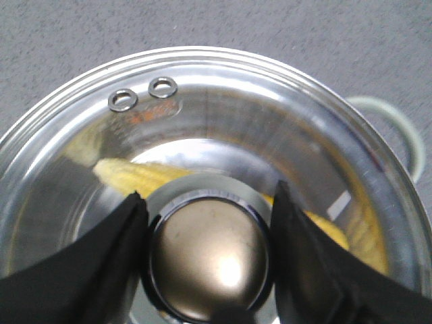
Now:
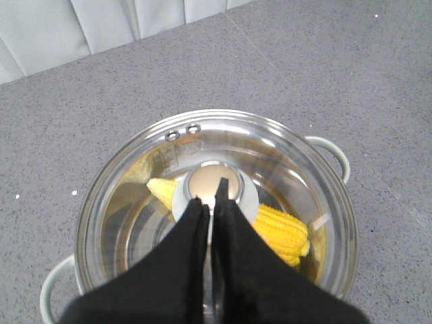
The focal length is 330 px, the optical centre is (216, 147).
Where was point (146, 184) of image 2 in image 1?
[93, 169]
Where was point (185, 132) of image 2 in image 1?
[147, 92]
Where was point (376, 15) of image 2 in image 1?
out of view
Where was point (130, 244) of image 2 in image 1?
hidden
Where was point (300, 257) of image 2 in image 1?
hidden
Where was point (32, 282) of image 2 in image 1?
out of view
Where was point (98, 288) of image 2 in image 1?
on the gripper
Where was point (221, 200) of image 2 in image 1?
on the gripper
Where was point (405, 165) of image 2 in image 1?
out of view
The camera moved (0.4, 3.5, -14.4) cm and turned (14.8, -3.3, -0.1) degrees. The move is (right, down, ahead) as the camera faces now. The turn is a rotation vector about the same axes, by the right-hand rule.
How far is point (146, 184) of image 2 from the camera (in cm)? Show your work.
Same point in image 1: (93, 169)
Lens distortion: small
Without the rotation = (93, 169) rotated by (-14.8, 3.3, 0.1) degrees = (108, 257)
Shift in y = 257 - 184 = 73 px
Pixels from centre = 257 - 147 = 110 px
Depth = (focal length * move down - pixels from centre * move ahead) / shift = (330 * 3.5 - 110 * (-14.4)) / 73 = (1155 - (-1584)) / 73 = 2739 / 73 = 37.5 cm
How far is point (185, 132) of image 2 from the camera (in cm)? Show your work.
Same point in image 1: (147, 92)
Lens distortion: small
Without the rotation = (147, 92) rotated by (-14.8, 3.3, 0.1) degrees = (167, 178)
Shift in y = 178 - 132 = 46 px
Pixels from centre = 178 - 147 = 31 px
Depth = (focal length * move down - pixels from centre * move ahead) / shift = (330 * 3.5 - 31 * (-14.4)) / 46 = (1155 - (-446.4)) / 46 = 1601.4 / 46 = 34.8 cm
